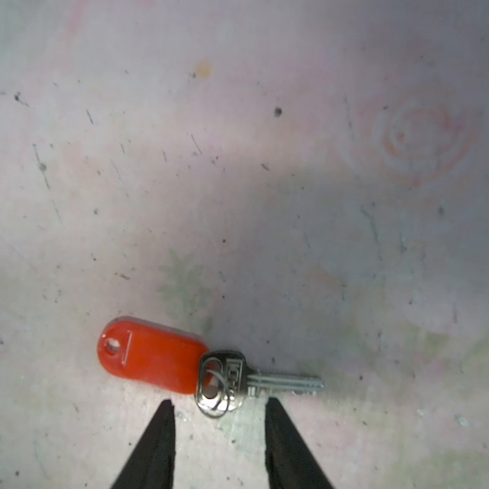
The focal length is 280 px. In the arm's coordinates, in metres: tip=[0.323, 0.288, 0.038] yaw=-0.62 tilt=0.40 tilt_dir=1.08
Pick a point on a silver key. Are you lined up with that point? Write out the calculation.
Silver key: at (230, 379)
Going straight down, the gripper lands at: (216, 382)
Offset right in the picture ≈ 0.005 m
Offset up in the picture ≈ 0.001 m
Picture right, in the arm's axes = (cos(yaw), sin(yaw)) = (cos(-0.62), sin(-0.62)) = (0.814, -0.581)
Picture up, in the arm's axes = (-sin(yaw), cos(yaw)) = (0.581, 0.814)
Move = offset right × picture right + offset up × picture up = 0.005 × (0.814, -0.581) + 0.001 × (0.581, 0.814) = (0.005, -0.002) m
Goal = tip + move = (0.323, 0.288) + (0.005, -0.002) = (0.328, 0.286) m
Distance to move = √(0.005² + (-0.002)²) = 0.005 m
Lined up (within 0.02 m)? 0.005 < 0.02, so yes
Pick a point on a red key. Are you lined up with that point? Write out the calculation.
Red key: at (146, 353)
Going straight down, the gripper lands at: (216, 382)
Offset right in the picture ≈ -0.029 m
Offset up in the picture ≈ 0.011 m
Picture right, in the arm's axes = (cos(yaw), sin(yaw)) = (cos(-0.62), sin(-0.62)) = (0.814, -0.581)
Picture up, in the arm's axes = (-sin(yaw), cos(yaw)) = (0.581, 0.814)
Move = offset right × picture right + offset up × picture up = -0.029 × (0.814, -0.581) + 0.011 × (0.581, 0.814) = (-0.017, 0.026) m
Goal = tip + move = (0.323, 0.288) + (-0.017, 0.026) = (0.306, 0.314) m
Distance to move = √((-0.017)² + 0.026²) = 0.031 m
Lined up (within 0.02 m)? 0.031 ≥ 0.02, so no
